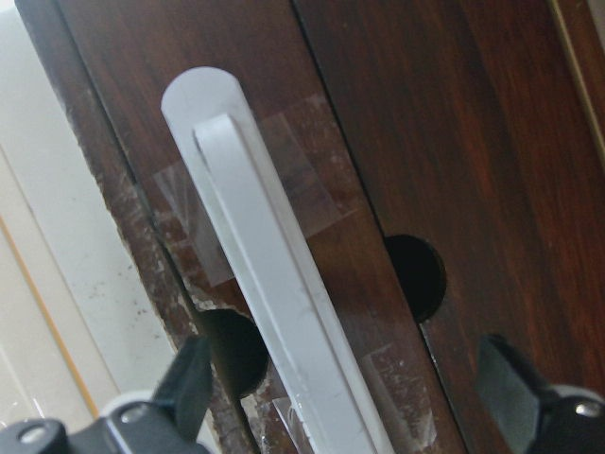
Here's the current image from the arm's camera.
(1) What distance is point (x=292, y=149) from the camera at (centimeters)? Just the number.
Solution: 17.1
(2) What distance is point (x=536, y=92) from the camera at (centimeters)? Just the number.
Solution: 17.9
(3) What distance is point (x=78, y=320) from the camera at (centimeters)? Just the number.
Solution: 17.2
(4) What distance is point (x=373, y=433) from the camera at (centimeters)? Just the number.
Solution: 15.2
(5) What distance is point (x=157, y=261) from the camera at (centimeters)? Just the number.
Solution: 16.7
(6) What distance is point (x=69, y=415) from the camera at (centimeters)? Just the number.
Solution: 17.5
